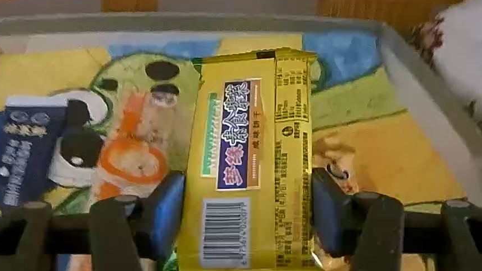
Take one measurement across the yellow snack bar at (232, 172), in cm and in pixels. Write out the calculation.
Real size ≈ 4.2 cm
Endpoints: (187, 174), (311, 169)
Size in the image = √((311 - 187)² + (174 - 169)²) = 124 px
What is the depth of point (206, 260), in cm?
12.4
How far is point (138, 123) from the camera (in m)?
0.212
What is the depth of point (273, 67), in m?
0.165
